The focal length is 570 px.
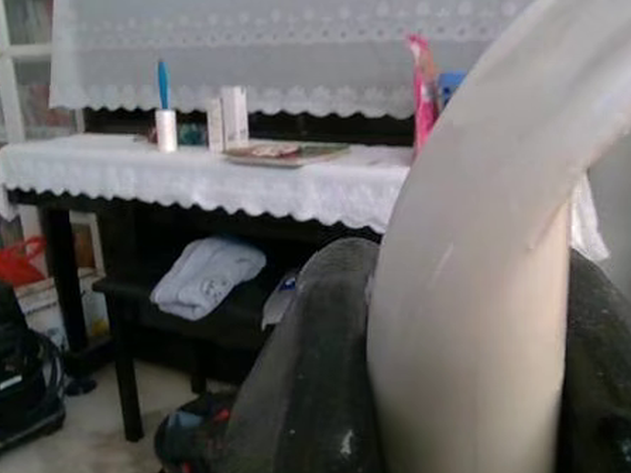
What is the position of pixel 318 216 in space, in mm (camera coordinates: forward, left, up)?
(1057, -8, 37)

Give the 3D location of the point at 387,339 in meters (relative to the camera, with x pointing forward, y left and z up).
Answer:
(0.061, -0.008, -0.011)

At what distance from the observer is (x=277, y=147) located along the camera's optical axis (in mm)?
1215

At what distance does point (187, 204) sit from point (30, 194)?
19.64 inches

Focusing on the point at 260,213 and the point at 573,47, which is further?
the point at 260,213

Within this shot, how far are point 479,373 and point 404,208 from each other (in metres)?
0.020

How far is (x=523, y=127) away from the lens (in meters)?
0.066

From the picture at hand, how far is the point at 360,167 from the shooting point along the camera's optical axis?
1042 millimetres

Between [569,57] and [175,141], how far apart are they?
1310 mm

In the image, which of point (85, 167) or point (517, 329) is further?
point (85, 167)

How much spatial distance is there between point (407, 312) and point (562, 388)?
19mm

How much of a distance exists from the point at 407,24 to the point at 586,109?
117.4 centimetres

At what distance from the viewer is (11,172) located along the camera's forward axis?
1446 mm

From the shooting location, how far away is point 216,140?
1285 millimetres

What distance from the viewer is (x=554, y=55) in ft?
0.225

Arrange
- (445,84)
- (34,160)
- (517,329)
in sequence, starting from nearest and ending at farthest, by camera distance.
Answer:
(517,329) < (445,84) < (34,160)

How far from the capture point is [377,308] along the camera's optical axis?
2.49 inches

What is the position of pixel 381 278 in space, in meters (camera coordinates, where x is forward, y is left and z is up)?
(0.063, -0.007, -0.005)

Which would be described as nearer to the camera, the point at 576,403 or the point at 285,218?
the point at 576,403

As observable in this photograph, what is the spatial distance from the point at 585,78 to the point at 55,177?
4.801ft

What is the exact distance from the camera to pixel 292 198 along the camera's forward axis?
1080 mm

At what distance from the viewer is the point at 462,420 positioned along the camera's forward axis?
0.057 m

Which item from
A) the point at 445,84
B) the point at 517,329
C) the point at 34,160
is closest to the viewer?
the point at 517,329
